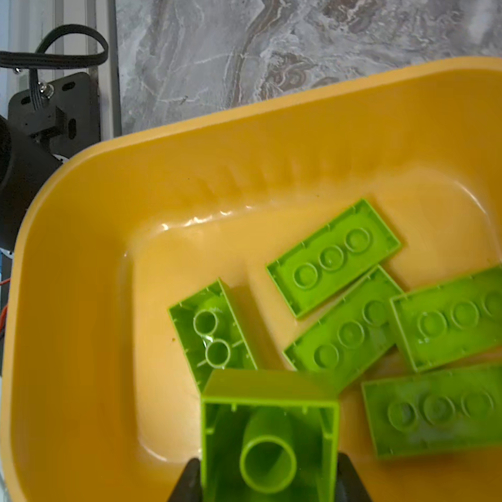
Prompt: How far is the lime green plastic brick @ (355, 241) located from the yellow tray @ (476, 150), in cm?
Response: About 6.9 centimetres.

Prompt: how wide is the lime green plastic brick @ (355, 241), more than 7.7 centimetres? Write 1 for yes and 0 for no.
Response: 0

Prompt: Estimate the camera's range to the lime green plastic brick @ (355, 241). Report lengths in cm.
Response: Approximately 18.9 centimetres.

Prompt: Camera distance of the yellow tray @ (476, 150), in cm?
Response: The depth is 17.1 centimetres.

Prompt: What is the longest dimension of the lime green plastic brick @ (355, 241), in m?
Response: Approximately 0.064 metres.

